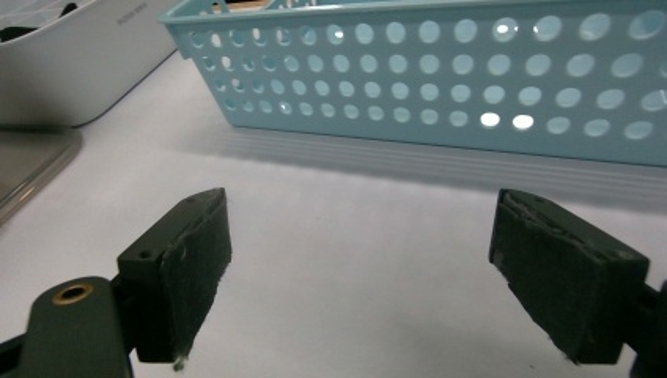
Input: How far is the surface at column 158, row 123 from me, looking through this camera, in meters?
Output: 0.282 meters
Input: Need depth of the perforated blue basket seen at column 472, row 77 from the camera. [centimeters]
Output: 15.7 centimeters
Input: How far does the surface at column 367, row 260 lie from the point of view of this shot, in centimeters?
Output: 15.7 centimeters
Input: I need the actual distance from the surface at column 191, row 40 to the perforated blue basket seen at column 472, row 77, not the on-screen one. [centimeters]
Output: 15.9 centimeters
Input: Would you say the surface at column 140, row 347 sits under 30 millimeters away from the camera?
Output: no
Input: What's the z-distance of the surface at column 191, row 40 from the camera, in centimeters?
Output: 20.1 centimeters
